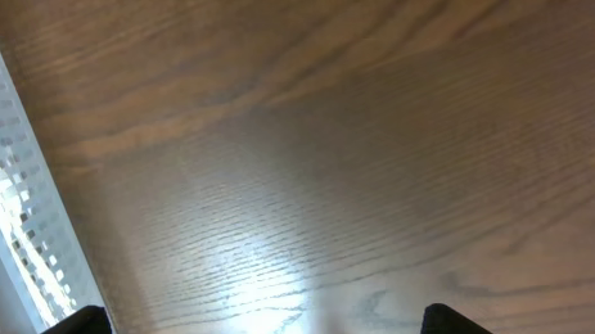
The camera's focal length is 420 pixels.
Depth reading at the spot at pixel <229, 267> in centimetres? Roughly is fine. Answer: That's 36 cm.
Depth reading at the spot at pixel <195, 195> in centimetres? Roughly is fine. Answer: That's 34 cm.
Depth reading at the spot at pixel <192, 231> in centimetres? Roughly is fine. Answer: That's 35 cm.
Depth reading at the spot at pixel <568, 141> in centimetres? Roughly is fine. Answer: That's 33 cm.
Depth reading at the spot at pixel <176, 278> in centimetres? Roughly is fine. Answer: That's 36 cm.
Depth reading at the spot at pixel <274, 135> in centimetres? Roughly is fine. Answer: That's 33 cm.
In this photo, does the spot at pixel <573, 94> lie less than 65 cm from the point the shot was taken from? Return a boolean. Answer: True
